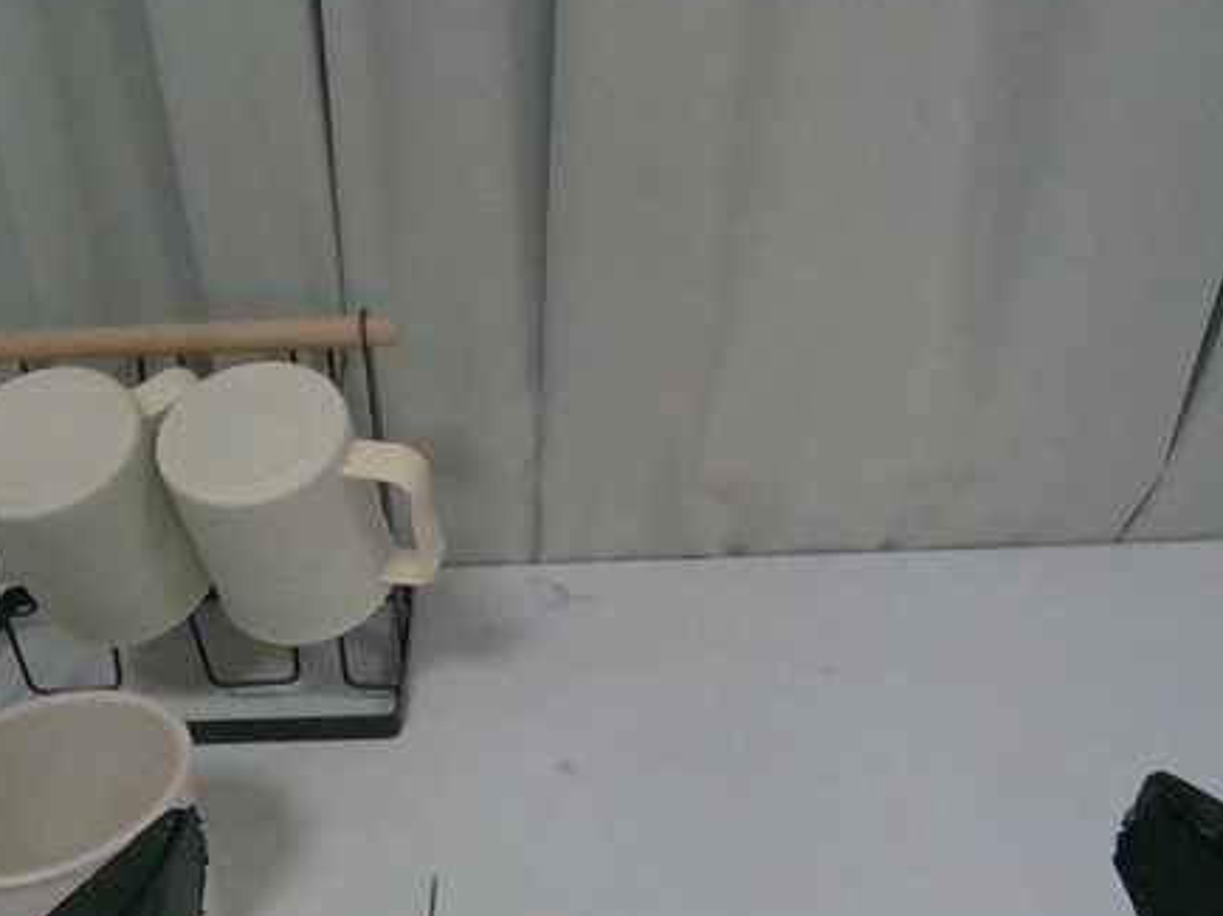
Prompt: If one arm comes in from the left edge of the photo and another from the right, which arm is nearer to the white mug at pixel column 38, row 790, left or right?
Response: left

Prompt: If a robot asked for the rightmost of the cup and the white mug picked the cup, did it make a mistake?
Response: no

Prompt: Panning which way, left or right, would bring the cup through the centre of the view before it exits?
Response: left

